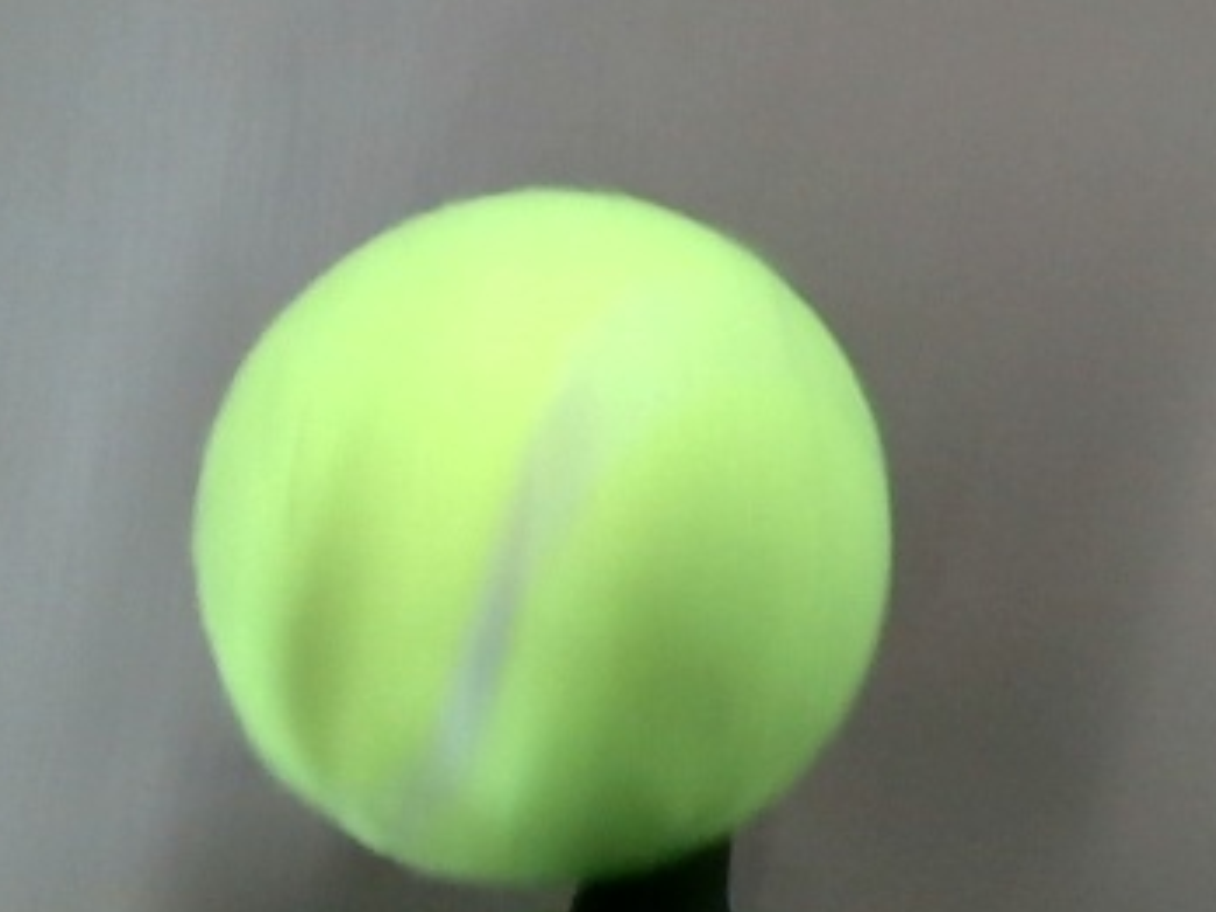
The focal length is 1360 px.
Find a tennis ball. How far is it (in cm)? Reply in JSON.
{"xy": [546, 522], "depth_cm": 11.9}
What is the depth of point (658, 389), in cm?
12.3
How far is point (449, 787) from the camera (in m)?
0.118
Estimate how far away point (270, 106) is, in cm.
15.1
